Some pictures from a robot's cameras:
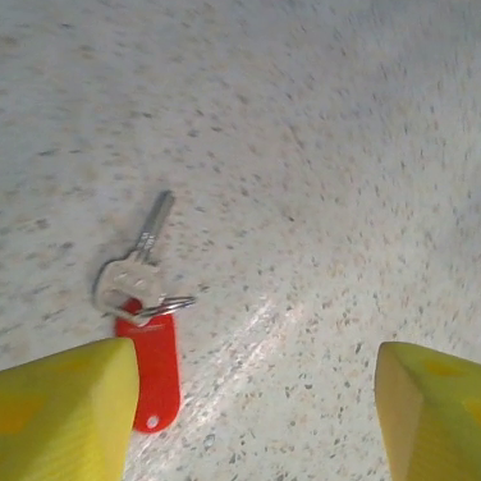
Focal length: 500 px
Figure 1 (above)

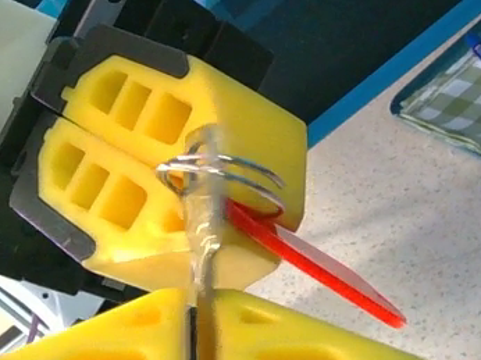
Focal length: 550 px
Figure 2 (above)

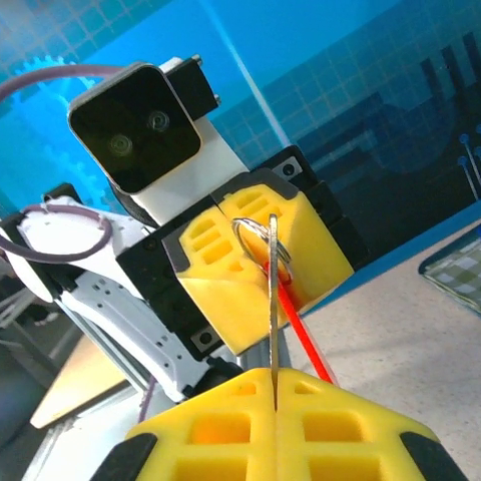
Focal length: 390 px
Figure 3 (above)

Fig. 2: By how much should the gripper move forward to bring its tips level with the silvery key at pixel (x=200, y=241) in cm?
1.1 centimeters
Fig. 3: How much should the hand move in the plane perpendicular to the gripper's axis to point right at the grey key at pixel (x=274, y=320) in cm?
Left 0.1 centimeters and up 1.4 centimeters
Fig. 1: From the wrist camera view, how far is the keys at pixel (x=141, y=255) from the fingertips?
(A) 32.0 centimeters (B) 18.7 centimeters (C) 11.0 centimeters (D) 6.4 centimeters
C
